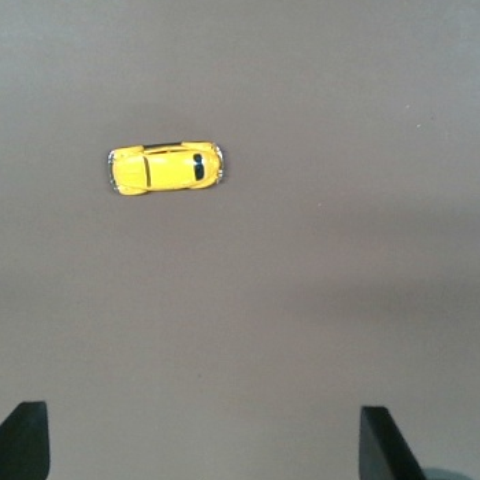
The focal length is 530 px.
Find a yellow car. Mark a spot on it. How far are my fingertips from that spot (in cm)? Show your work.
Where the fingertips would meet: at (208, 417), depth: about 16.4 cm
Yellow car: at (183, 166), depth: about 50.2 cm
Forward = object depth - fingertip depth = 50.2 - 16.4 = 33.8 cm
Right of the fingertips: about -4.6 cm
Down from the fingertips: about -11.4 cm
Total distance = sqrt(forward^2 + right^2 + down^2) = sqrt(33.8^2 + (-4.6)^2 + (-11.4)^2) = 36.0 cm
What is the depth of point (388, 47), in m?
0.520
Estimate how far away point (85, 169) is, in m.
0.538
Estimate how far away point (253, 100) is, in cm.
52.8
